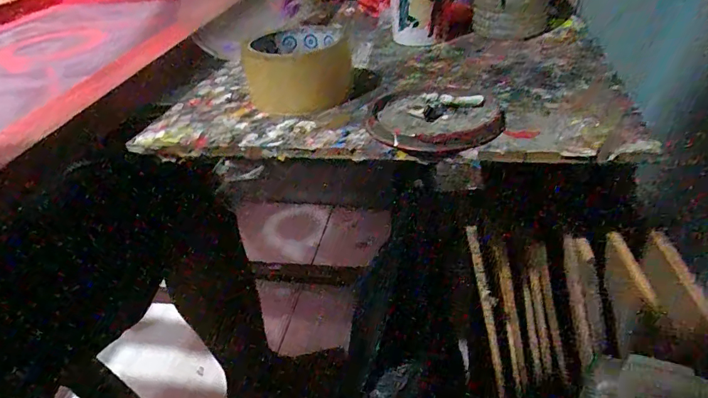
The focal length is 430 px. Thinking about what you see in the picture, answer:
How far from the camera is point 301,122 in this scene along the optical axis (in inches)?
13.70

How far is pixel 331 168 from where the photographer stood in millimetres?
326

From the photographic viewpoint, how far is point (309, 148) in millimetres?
318

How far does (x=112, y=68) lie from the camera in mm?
1055

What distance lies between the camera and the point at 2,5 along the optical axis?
1.016 m

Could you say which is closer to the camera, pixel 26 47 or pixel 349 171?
pixel 349 171

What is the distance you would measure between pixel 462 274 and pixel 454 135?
17.1 centimetres

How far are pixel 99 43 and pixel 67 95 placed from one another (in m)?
0.154

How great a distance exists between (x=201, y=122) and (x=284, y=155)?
3.57 inches

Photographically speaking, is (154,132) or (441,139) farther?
(154,132)

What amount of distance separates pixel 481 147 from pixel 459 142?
0.017 m

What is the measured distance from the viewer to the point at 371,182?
33.0 centimetres

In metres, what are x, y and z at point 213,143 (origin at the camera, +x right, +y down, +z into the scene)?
(-0.108, -0.043, 0.336)

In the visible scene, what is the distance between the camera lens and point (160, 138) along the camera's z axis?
34.9cm

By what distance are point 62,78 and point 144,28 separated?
22.9 centimetres

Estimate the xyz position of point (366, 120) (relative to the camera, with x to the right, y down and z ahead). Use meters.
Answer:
(0.010, -0.061, 0.339)

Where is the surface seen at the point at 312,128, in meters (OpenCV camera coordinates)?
(-0.033, -0.056, 0.342)

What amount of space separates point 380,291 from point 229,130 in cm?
20.7

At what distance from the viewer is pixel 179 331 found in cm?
101.2

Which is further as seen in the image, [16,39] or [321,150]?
[16,39]

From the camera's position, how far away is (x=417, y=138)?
29.6 cm

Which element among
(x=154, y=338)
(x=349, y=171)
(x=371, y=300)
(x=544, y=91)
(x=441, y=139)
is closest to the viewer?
(x=441, y=139)

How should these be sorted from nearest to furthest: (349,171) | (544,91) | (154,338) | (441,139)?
1. (441,139)
2. (349,171)
3. (544,91)
4. (154,338)
